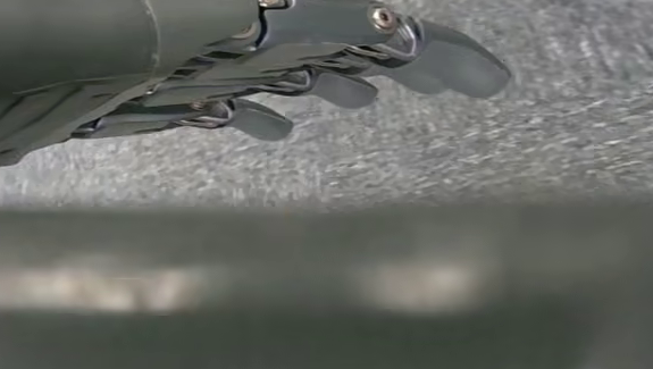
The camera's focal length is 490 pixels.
which one closer to camera, the spot at pixel (646, 58) or the spot at pixel (507, 3)? Reply in plain English. In the comparison between the spot at pixel (646, 58) and the spot at pixel (507, 3), the closer to the camera is the spot at pixel (646, 58).
How much distance separates the camera from the grey carpet floor at (605, 65)? Use inches. Reply in plain English. The distance from the camera to the grey carpet floor at (605, 65) is 13.6 inches.
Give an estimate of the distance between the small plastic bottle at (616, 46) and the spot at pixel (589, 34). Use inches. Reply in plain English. I can't tell, because I don't see any small plastic bottle.
